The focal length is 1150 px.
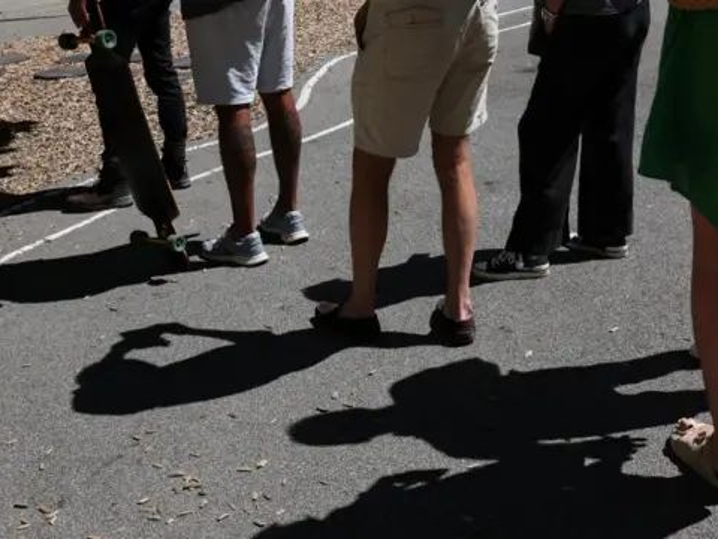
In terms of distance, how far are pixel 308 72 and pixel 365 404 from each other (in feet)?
18.7

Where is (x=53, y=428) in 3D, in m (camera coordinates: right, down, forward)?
(-1.01, 0.53, 3.83)

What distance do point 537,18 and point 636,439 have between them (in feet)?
5.87

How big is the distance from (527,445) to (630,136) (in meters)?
1.80

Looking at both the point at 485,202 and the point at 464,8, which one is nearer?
the point at 464,8

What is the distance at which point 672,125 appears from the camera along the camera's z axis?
2.97 meters

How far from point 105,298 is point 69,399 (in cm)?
93

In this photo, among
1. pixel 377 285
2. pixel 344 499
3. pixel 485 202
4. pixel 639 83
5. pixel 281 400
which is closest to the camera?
pixel 344 499

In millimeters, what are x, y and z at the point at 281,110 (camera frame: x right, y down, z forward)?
(-347, -718, 5199)

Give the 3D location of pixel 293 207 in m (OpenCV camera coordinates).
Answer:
(-0.30, -0.29, 5.37)

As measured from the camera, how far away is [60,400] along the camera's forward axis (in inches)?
159

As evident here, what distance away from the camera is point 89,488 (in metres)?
3.46

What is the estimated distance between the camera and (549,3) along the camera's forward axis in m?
4.14

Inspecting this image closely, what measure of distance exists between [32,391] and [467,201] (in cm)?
169

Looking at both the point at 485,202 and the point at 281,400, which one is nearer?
the point at 281,400

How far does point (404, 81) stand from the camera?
12.6 ft

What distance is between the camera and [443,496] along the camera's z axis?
129 inches

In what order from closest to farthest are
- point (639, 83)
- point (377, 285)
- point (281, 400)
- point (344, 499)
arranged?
1. point (344, 499)
2. point (281, 400)
3. point (377, 285)
4. point (639, 83)

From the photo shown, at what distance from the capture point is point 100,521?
3285 mm

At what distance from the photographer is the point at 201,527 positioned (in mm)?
3233

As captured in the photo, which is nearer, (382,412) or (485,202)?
(382,412)

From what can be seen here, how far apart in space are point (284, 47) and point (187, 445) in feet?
6.97

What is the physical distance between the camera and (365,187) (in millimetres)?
4063
